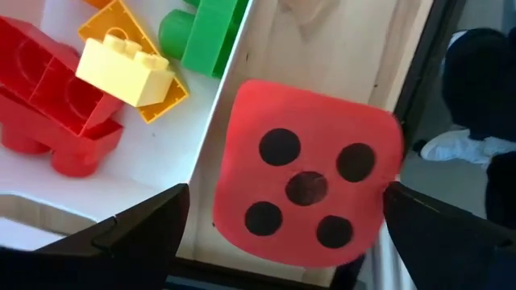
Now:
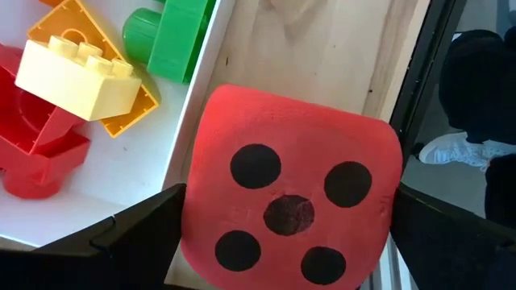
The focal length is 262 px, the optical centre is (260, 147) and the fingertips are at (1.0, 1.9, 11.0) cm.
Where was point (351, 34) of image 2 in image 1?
[359, 33]
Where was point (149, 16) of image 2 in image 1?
[182, 17]
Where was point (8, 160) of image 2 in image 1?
[58, 142]
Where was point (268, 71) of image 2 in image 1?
[284, 66]
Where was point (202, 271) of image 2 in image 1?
[233, 237]
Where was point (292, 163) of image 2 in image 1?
[310, 145]
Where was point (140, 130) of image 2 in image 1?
[168, 119]
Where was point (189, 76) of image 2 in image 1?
[220, 70]
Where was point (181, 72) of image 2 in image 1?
[211, 66]
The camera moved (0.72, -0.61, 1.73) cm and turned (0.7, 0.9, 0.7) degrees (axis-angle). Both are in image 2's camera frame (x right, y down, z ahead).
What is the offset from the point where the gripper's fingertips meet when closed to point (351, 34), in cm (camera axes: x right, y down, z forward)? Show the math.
In image 1: (359, 33)
Lens distortion: small
With the camera's turn undone = (359, 33) rotated by (-0.7, -0.9, -0.7) degrees = (352, 36)
Parallax in y = 36 - 34 = 2 px, too small to triangulate
Estimated depth ~ 14.5 cm
Right of the camera = (x - centre x) * depth / focal length = (351 - 260) * 14.5 / 262 = 5.0 cm
Down from the camera = (y - centre y) * depth / focal length = (34 - 147) * 14.5 / 262 = -6.3 cm
Offset = (right, down, depth) - fingertips = (5.0, -6.3, 14.5) - (1.0, 1.9, 11.0) = (4.0, -8.2, 3.5) cm
Between the fingers? no
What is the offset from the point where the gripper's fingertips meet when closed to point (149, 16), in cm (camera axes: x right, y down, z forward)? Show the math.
In image 1: (182, 17)
Lens distortion: small
With the camera's turn undone = (182, 17) rotated by (-0.7, -0.9, -0.7) degrees = (176, 21)
Parallax in x = 176 - 149 = 27 px
Pixels from centre = 176 - 260 = -84 px
Depth = (focal length * move right - pixels from centre * move ahead) / parallax = (262 * 0.72 - (-84) * 1.73) / 27 = (188.64 - (-145.32)) / 27 = 333.96 / 27 = 12.4 cm
Right of the camera = (x - centre x) * depth / focal length = (149 - 260) * 12.4 / 262 = -5.3 cm
Down from the camera = (y - centre y) * depth / focal length = (16 - 147) * 12.4 / 262 = -6.2 cm
Offset = (right, down, depth) - fingertips = (-5.3, -6.2, 12.4) - (1.0, 1.9, 11.0) = (-6.3, -8.1, 1.4) cm
Between the fingers? no
